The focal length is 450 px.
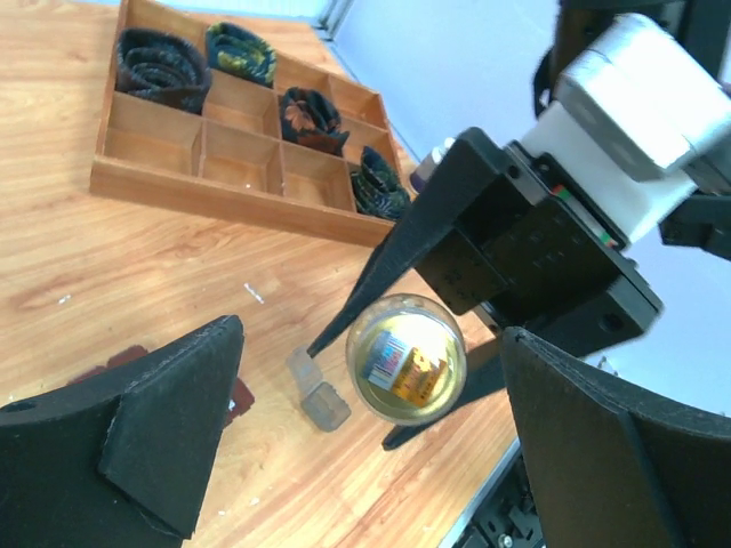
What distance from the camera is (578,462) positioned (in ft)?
0.304

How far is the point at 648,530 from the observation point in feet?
0.231

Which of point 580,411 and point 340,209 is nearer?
point 580,411

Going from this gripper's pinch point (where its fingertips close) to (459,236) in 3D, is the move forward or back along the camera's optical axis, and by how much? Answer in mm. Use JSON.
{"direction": "forward", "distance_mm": 62}

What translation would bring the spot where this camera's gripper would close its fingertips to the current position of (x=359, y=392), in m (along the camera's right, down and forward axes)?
(-0.004, 0.021, 0.006)

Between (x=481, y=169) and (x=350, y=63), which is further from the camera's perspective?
(x=350, y=63)

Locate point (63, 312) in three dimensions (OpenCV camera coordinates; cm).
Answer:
(-24.1, 2.7, 34.3)

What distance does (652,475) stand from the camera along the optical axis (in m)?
0.068

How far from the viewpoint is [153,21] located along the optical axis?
0.520 meters

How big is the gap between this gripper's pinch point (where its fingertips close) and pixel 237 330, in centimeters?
4.5

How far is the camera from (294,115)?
0.505 m

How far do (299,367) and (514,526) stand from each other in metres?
0.273

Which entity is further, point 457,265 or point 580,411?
point 457,265

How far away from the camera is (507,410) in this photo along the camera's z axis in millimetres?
547

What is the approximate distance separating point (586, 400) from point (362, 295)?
11.9 centimetres

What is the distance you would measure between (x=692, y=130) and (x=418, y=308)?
0.319 ft

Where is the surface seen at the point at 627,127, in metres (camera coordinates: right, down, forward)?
(0.072, -0.043, 0.125)

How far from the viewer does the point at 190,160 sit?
476mm

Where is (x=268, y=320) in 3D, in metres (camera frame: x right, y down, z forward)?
(-0.101, 0.041, 0.436)

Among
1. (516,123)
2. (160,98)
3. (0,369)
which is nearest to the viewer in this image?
(0,369)

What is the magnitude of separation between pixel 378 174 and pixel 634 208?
38.6 cm

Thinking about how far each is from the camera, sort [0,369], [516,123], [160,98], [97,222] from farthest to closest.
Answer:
[516,123], [160,98], [97,222], [0,369]

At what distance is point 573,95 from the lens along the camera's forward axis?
135 mm

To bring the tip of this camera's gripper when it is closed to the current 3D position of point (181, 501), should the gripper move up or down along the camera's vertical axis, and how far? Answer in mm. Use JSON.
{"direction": "down", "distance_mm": 36}

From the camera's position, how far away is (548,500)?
0.108m

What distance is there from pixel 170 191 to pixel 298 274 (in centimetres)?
15.0

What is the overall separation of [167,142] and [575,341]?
17.84 inches
